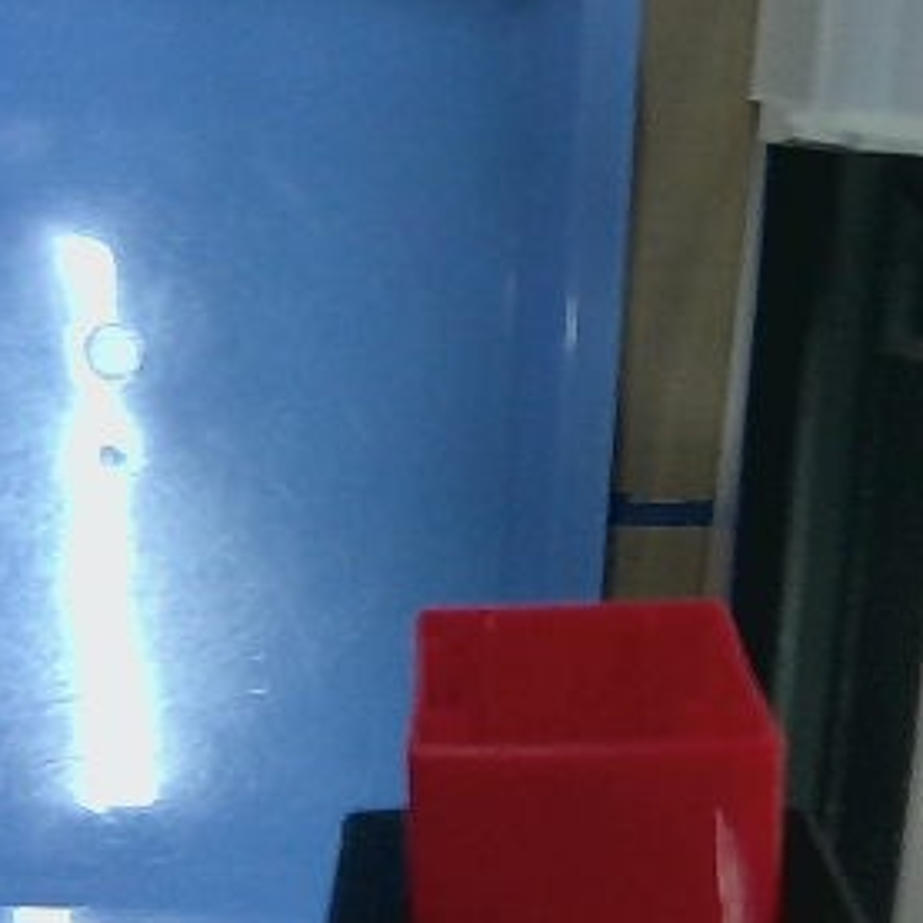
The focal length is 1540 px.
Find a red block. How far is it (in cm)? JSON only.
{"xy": [591, 741], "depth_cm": 13.0}
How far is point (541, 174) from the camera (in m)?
0.406
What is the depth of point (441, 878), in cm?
13.0
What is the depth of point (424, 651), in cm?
14.8
